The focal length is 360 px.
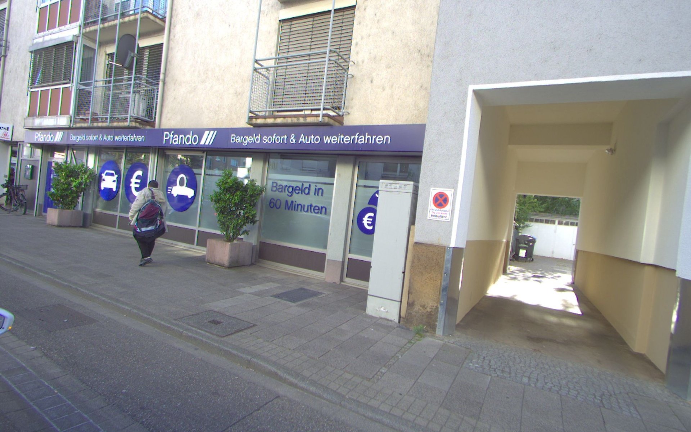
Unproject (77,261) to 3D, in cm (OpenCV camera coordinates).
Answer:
(-503, 64, 661)

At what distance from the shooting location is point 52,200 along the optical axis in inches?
493

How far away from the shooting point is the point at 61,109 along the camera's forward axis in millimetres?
11115

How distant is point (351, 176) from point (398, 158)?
0.99 meters

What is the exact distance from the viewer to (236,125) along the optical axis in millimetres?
8339

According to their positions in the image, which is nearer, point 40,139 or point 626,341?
point 626,341

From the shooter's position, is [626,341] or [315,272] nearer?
[626,341]

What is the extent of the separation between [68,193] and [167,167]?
3.47 metres

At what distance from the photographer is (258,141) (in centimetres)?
735

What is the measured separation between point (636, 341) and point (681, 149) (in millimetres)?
2571

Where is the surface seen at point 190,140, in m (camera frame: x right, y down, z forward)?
(-3.69, -1.94, 8.36)

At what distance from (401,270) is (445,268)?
614 millimetres

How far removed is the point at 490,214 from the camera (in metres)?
7.35

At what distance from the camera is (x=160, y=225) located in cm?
656

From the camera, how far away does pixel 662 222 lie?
15.5 feet

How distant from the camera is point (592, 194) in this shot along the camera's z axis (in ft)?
34.5

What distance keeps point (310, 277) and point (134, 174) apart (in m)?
6.74

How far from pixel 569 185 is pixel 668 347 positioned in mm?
9852

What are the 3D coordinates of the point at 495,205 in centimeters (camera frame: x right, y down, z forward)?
(337, -44, 805)

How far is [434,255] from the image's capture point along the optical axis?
459 centimetres

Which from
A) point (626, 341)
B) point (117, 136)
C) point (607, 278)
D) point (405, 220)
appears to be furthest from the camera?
point (117, 136)

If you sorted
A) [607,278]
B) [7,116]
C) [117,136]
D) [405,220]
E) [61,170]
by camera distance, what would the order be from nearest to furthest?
1. [405,220]
2. [607,278]
3. [117,136]
4. [61,170]
5. [7,116]

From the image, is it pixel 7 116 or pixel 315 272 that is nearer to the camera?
pixel 315 272
